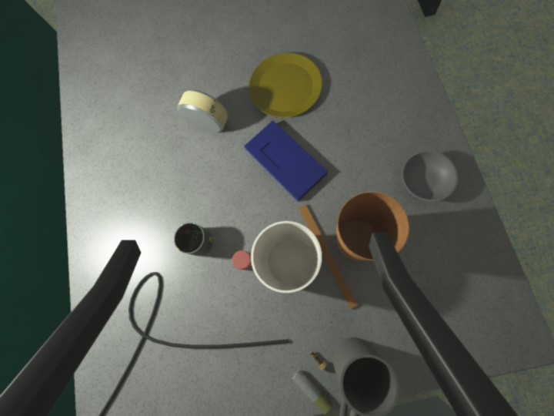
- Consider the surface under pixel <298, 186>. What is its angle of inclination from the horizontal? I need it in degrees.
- 0°
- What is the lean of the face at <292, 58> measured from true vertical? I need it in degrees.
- 61°
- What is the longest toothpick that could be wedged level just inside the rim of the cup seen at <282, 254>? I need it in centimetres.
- 9 cm
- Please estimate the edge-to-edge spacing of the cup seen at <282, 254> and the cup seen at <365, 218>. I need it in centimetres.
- 3 cm
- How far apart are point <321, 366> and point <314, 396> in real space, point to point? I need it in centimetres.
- 4 cm
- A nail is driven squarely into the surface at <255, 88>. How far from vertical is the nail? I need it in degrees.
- 26°
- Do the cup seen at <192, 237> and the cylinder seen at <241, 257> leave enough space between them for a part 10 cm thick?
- no
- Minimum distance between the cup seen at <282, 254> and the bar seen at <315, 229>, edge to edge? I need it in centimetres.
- 1 cm
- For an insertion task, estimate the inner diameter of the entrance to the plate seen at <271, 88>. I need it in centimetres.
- 14 cm
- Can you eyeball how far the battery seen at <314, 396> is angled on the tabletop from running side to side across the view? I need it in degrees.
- 44°
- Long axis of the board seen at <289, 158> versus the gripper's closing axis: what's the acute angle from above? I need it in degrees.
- 49°
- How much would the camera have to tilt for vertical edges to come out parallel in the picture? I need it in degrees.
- 75°
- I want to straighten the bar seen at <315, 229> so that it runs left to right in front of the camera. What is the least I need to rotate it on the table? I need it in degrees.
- 65°
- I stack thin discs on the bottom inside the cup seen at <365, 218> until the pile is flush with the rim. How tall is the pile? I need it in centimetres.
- 13 cm
